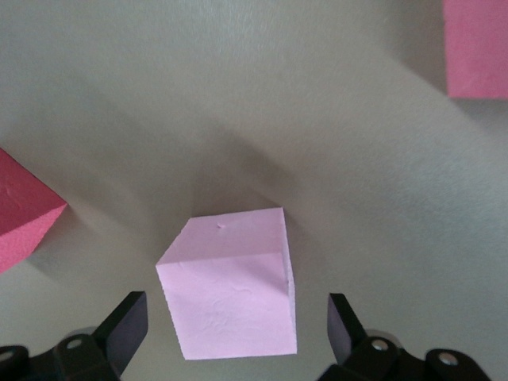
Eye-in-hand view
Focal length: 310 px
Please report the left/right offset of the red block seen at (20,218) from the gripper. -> Left 13.0 centimeters.
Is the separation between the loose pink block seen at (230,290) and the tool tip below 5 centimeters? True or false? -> True.
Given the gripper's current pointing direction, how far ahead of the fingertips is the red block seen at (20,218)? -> 2.0 centimeters.
